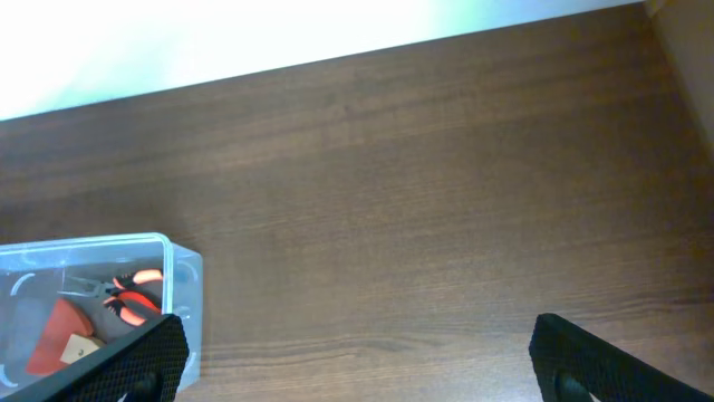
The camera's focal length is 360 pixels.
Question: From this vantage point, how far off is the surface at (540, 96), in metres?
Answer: About 0.503 metres.

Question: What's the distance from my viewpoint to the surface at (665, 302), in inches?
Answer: Approximately 16.5 inches.

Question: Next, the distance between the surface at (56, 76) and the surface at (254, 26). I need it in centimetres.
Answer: It's about 30.1 centimetres.

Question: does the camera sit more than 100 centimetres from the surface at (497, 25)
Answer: No.

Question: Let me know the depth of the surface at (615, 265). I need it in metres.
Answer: Estimated at 0.436 metres.

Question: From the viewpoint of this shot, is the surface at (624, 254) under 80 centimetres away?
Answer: Yes.

